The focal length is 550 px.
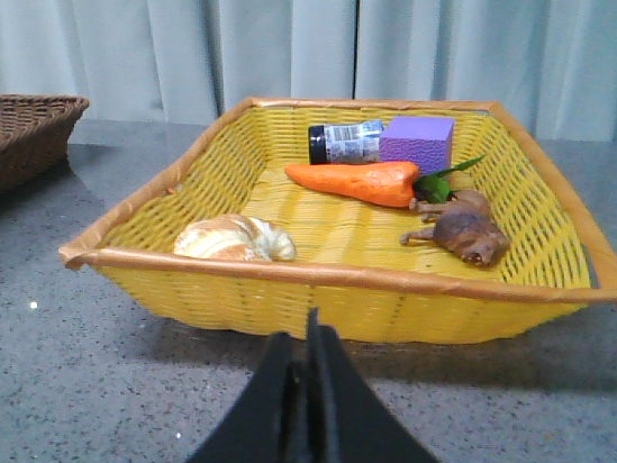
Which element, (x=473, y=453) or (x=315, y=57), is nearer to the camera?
(x=473, y=453)

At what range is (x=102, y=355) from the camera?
33.0 centimetres

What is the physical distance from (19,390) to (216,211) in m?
0.21

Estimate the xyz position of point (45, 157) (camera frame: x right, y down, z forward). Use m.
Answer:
(-0.288, -0.081, 0.602)

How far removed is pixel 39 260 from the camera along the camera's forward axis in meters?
0.44

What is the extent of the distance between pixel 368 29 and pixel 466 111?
0.656ft

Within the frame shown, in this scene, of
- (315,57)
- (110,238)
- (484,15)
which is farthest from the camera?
(315,57)

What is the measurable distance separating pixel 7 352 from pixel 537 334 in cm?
32.3

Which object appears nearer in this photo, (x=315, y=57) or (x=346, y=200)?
(x=346, y=200)

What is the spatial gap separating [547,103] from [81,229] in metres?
0.59

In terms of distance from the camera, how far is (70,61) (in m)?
0.81

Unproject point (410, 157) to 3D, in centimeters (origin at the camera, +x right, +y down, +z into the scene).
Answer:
(9.2, -6.6, 50.1)

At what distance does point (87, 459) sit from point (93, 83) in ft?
2.23

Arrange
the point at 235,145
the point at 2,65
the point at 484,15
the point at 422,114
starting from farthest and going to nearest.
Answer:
the point at 2,65 → the point at 484,15 → the point at 422,114 → the point at 235,145

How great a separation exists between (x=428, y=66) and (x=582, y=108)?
199 mm

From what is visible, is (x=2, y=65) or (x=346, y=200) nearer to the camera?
(x=346, y=200)

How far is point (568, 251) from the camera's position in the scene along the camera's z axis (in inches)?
12.63

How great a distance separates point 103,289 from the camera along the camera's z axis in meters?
0.40

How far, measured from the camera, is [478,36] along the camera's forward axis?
2.280ft

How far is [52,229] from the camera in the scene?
0.49 m

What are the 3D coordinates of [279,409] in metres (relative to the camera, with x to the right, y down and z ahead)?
(-0.004, 0.026, 0.082)

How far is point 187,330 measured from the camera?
1.152 ft

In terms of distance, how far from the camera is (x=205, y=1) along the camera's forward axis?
0.75 m
